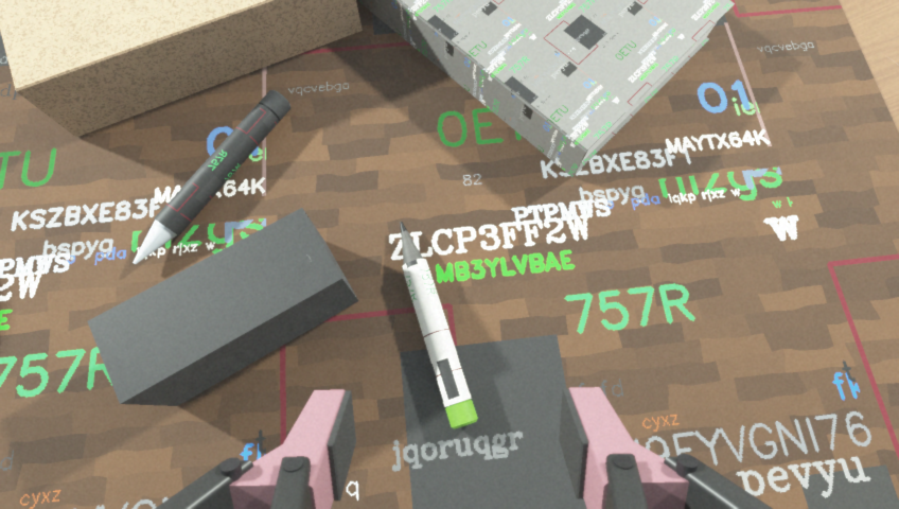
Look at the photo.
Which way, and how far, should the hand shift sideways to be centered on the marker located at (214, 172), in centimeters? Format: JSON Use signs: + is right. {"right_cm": -12.2}
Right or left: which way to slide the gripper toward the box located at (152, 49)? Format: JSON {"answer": "left"}
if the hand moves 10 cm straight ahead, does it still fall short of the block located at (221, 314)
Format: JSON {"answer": false}
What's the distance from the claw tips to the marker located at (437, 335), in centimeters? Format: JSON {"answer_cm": 7.4}
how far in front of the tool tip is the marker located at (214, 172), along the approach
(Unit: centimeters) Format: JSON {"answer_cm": 12.0}
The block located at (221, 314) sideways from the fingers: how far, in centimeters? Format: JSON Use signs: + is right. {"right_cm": -9.4}
